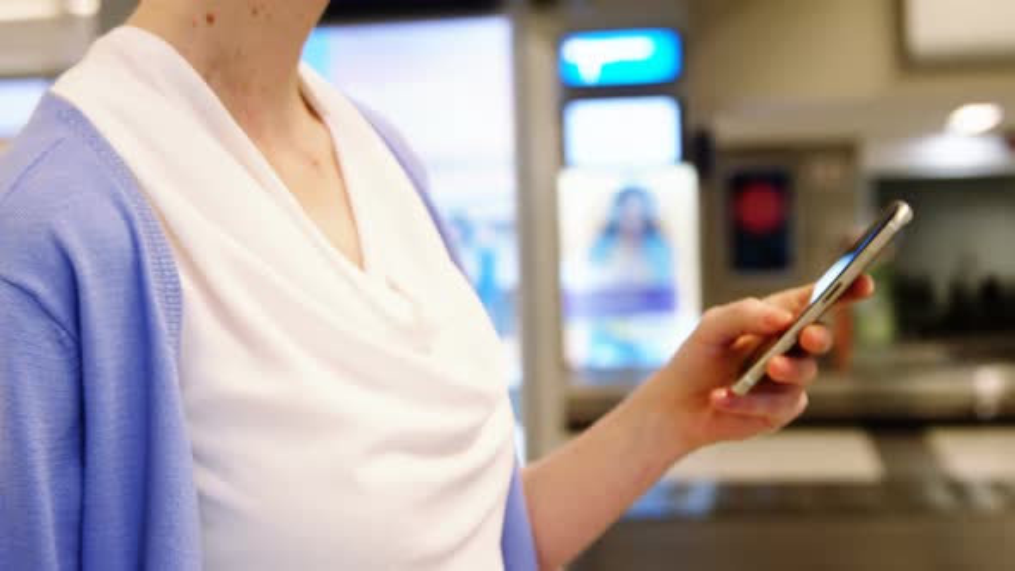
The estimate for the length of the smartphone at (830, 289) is 14 cm.
